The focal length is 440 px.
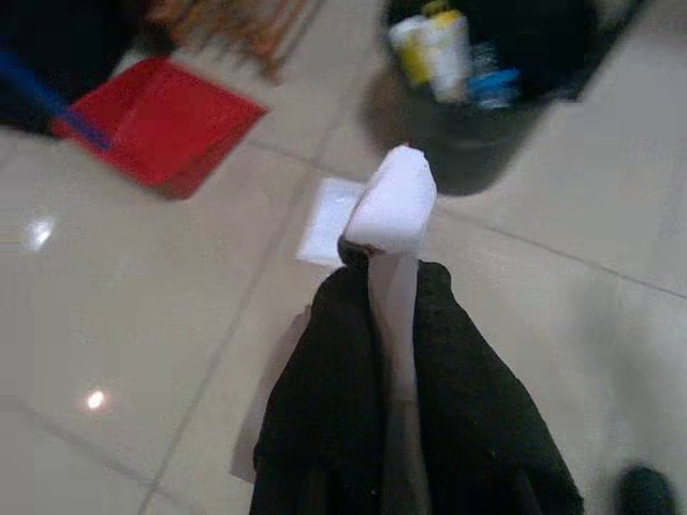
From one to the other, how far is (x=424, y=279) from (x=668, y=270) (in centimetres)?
78.1

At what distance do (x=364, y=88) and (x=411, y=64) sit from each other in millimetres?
239

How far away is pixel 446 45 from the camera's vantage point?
57.1cm

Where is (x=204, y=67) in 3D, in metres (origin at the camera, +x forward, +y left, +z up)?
(0.846, 0.276, 0.374)

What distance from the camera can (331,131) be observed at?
78.8cm

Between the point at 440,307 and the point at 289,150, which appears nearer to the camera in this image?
the point at 440,307

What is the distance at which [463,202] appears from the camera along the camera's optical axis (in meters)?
0.730

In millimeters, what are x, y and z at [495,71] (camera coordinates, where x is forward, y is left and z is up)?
(649, -222, 280)

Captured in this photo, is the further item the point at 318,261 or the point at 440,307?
the point at 318,261

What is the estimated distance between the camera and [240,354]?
691 mm

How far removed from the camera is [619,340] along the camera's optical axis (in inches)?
25.80

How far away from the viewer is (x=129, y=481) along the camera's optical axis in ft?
2.122

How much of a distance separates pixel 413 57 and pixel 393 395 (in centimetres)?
58.9

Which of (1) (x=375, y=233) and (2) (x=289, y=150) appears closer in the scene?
(1) (x=375, y=233)

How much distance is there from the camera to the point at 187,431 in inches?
25.94

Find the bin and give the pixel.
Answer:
(484, 98)

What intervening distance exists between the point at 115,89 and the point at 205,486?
0.711 m

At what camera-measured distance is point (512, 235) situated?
710 millimetres
